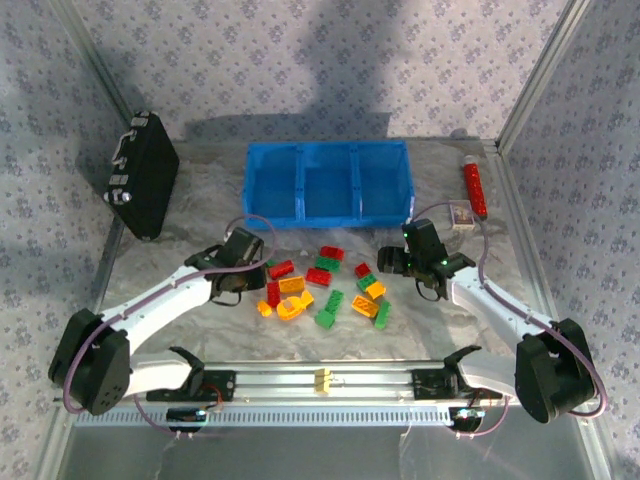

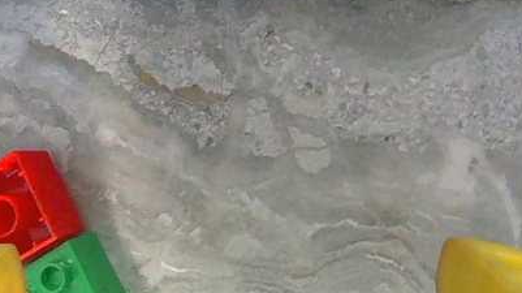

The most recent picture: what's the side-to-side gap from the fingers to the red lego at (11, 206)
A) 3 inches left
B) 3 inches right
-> A
